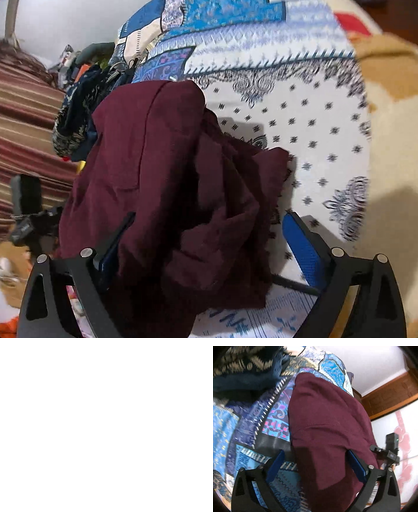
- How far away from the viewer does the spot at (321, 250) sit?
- I'd estimate 2.6 inches.
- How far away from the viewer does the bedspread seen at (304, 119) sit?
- I'd estimate 4.9 inches.
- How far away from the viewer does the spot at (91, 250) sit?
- I'd estimate 2.6 inches.
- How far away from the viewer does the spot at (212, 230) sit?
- I'd estimate 3.6 inches.
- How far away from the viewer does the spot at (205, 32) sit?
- I'd estimate 8.8 inches.
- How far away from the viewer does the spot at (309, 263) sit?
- I'd estimate 2.7 inches.
